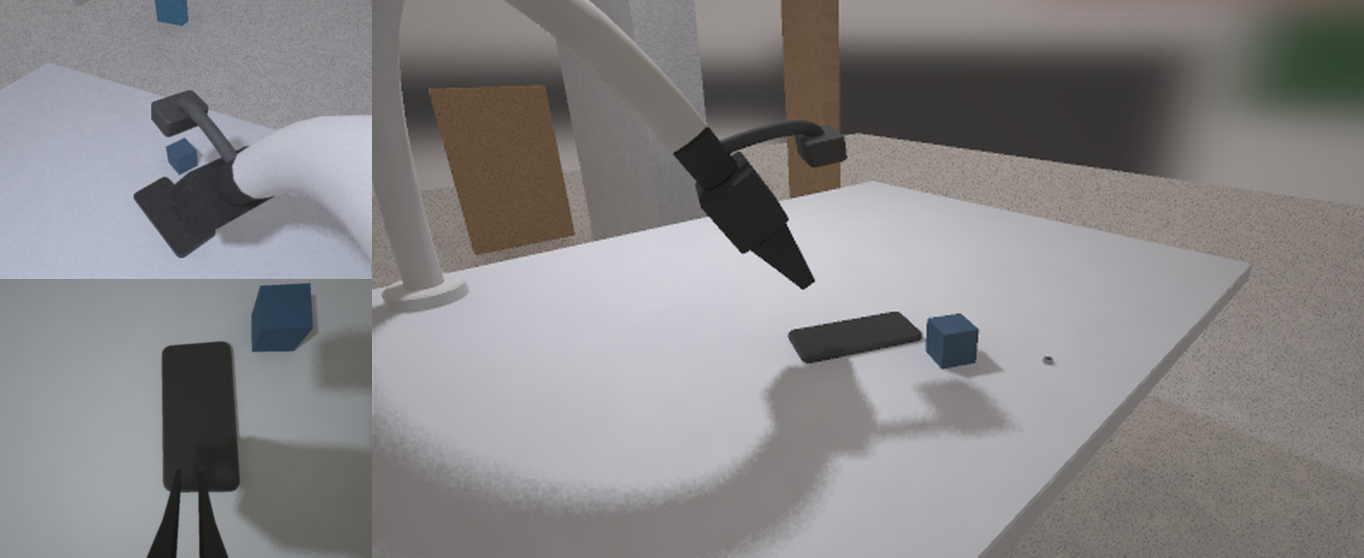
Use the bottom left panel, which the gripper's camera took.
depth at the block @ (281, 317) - 179 mm.
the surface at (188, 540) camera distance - 198 mm.
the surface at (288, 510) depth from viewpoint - 193 mm.
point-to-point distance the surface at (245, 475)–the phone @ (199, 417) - 69 mm.
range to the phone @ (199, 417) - 206 mm.
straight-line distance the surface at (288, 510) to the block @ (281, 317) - 168 mm.
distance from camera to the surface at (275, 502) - 195 mm.
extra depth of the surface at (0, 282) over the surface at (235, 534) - 75 mm.
